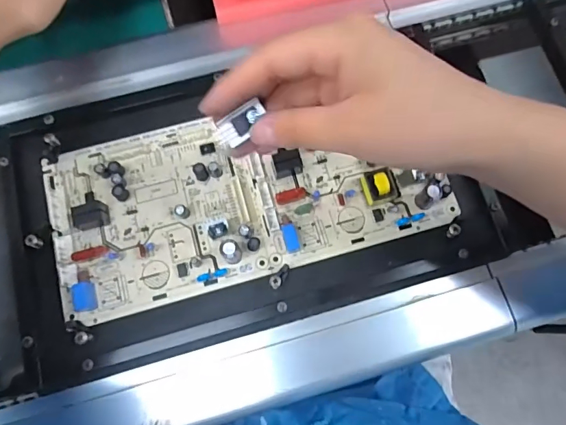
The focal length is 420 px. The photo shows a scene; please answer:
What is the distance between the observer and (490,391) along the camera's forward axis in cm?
97.5

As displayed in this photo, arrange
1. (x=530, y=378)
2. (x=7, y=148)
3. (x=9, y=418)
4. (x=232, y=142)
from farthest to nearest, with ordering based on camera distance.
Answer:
(x=530, y=378), (x=7, y=148), (x=9, y=418), (x=232, y=142)

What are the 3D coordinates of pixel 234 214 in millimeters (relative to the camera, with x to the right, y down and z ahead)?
(-36, 1, 309)

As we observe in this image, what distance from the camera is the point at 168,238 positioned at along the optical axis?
30.4 centimetres

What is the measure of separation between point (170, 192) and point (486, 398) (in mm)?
972

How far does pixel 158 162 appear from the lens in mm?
320

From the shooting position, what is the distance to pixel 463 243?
0.298 m

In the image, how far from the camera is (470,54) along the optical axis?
1.520 feet

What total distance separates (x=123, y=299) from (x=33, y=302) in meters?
0.058

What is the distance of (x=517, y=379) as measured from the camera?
95.8 cm

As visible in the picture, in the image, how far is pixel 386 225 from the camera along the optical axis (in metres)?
0.307

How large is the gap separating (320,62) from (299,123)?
28mm

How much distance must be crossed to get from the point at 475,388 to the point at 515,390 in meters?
0.083

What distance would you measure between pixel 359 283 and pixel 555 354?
35.03 inches

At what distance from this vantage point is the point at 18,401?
27.9 cm

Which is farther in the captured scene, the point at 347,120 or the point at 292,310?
the point at 292,310

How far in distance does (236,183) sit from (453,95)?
0.574ft

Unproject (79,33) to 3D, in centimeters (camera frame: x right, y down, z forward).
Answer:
(-16.5, -14.5, 34.1)

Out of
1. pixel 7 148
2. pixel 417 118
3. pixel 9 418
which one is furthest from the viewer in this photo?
pixel 7 148

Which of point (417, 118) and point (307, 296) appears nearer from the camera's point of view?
point (417, 118)

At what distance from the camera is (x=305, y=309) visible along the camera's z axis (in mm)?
297

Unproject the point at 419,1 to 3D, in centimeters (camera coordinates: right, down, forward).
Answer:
(11.2, -17.4, 34.8)

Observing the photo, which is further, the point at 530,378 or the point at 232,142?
the point at 530,378
